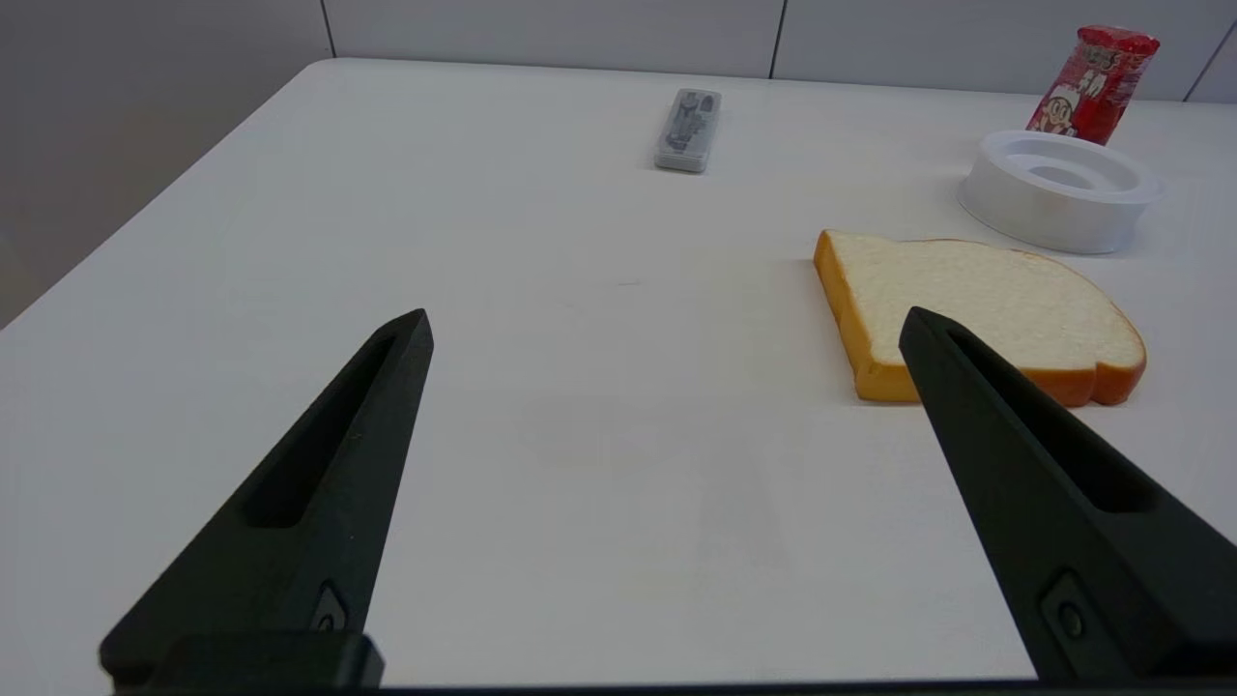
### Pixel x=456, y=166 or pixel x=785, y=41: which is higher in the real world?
Pixel x=785, y=41

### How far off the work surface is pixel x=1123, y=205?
~1.3 inches

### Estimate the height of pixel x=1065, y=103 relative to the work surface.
~1.6 inches

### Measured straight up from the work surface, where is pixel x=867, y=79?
~0.0 inches

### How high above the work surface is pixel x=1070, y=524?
~4.8 inches

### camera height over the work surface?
~7.3 inches

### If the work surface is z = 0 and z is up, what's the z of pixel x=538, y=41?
~0.9 inches

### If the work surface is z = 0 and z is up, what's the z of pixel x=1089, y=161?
~1.1 inches

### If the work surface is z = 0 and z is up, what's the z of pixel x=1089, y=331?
~0.8 inches

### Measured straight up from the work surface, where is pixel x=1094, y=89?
~2.1 inches

